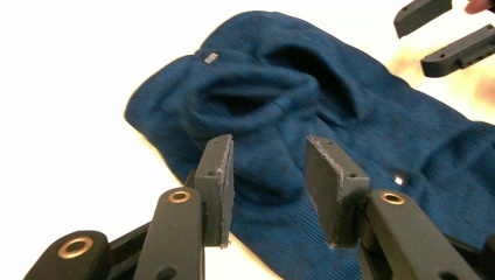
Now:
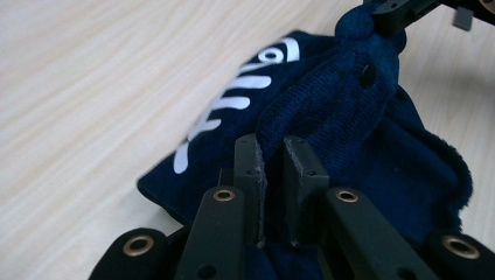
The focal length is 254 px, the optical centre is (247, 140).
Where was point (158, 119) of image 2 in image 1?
hidden
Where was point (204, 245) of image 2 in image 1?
on the gripper
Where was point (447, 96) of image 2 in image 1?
out of view
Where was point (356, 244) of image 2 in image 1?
on the gripper
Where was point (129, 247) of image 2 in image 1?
on the gripper
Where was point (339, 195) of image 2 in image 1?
on the gripper
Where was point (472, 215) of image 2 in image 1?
out of view
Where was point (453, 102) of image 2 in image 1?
out of view
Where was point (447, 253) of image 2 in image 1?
on the gripper
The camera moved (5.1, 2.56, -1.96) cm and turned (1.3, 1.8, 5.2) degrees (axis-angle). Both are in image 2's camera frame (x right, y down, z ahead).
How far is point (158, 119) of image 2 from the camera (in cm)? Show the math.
Match in image 1: hidden, so can't triangulate
Depth ≈ 21.1 cm
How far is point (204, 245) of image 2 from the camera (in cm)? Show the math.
Match in image 1: it moves with the camera, so can't triangulate
Depth ≈ 5.4 cm
